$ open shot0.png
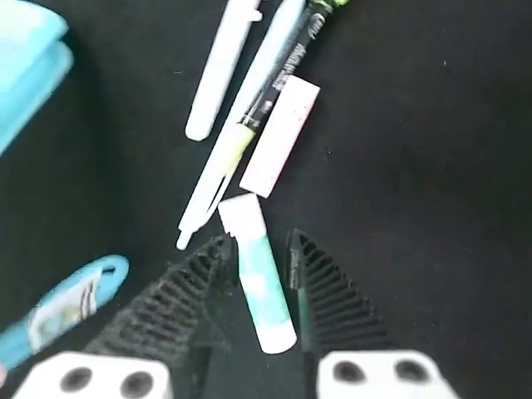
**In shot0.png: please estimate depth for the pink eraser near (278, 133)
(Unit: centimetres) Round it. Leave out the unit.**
19

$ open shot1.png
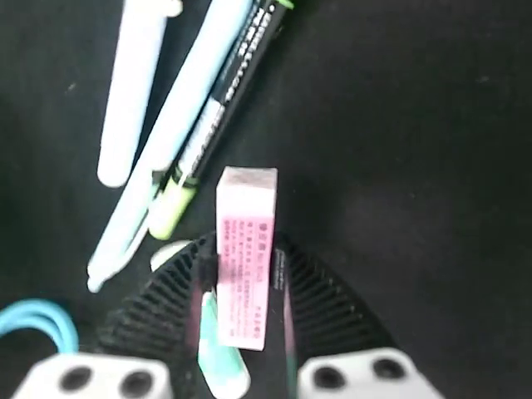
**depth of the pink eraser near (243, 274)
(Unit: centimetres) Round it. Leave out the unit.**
13

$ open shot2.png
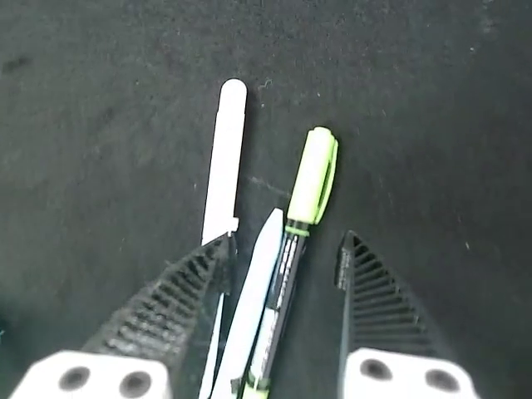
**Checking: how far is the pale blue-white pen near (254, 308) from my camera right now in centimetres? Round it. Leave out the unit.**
17

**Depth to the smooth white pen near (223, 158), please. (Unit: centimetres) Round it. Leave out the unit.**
17

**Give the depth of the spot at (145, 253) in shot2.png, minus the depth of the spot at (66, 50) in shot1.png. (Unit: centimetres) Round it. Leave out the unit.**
5

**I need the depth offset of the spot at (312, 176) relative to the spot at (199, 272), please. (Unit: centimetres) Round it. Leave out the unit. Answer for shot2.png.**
5

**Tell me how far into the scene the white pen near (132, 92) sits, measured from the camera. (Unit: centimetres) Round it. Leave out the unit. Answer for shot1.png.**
13

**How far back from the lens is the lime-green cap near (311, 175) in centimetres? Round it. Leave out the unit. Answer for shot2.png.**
16

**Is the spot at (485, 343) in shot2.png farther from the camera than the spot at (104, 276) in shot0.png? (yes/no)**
No

